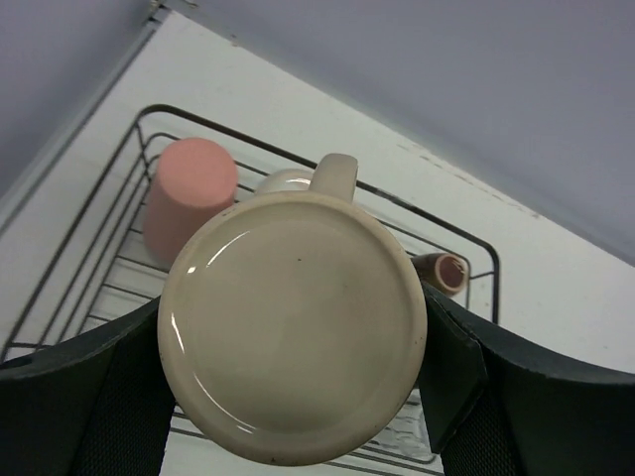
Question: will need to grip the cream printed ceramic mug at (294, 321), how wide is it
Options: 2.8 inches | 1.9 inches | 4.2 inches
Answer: 2.8 inches

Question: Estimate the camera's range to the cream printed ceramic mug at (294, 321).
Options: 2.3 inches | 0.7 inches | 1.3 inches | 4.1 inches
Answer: 4.1 inches

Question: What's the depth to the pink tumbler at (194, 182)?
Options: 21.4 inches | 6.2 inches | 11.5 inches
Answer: 11.5 inches

